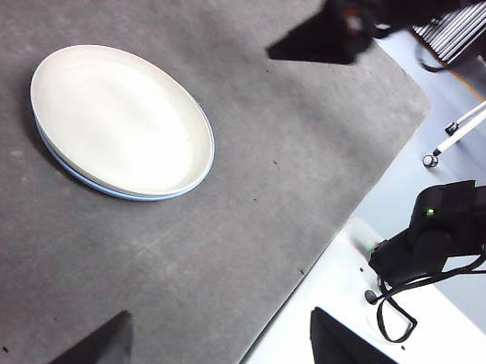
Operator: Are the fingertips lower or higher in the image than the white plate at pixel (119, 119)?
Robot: lower
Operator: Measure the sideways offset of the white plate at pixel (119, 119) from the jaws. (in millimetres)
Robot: 122 mm left
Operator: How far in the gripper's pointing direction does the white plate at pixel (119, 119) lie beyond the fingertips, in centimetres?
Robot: 39.6 cm
